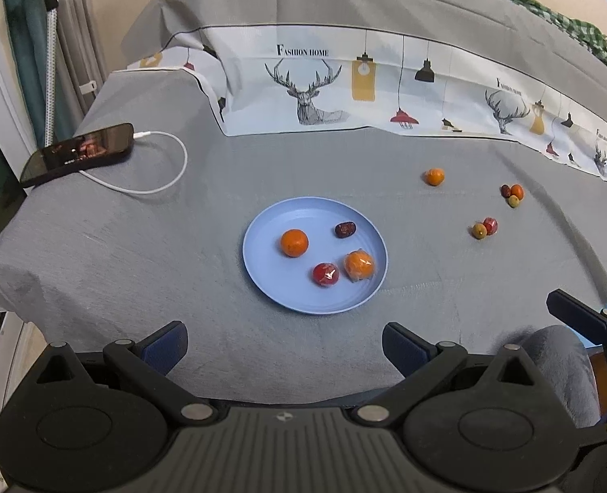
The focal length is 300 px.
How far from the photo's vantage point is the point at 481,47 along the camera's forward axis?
1.889ft

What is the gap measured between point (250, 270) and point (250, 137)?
35.2 cm

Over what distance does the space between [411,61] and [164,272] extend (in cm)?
73.6

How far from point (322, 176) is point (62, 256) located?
1.444 feet

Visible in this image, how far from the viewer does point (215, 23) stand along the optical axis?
0.53 m

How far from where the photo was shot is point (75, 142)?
29.1cm

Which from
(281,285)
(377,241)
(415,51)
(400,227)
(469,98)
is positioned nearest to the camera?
(281,285)

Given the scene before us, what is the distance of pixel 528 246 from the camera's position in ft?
1.55

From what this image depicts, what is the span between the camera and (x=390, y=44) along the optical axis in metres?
0.60

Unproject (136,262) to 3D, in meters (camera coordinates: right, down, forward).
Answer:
(-0.170, 0.016, 0.272)

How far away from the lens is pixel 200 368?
11.29 inches

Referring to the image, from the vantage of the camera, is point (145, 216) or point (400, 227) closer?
point (145, 216)

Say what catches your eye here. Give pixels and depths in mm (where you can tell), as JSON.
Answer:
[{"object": "phone", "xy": [77, 153], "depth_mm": 278}, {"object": "wrapped red fruit", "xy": [325, 274], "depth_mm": 381}, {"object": "light blue plate", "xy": [272, 289], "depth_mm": 380}, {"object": "wrapped orange fruit", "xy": [359, 265], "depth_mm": 386}, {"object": "white cable", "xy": [168, 185]}, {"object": "dark date", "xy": [344, 230], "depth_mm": 439}]

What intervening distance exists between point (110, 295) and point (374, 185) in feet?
1.51

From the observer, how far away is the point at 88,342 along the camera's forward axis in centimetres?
22.0

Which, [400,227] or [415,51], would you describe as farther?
[415,51]

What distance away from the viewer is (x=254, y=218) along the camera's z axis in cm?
42.5

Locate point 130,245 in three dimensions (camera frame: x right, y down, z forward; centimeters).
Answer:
(-17.8, -0.1, 27.2)
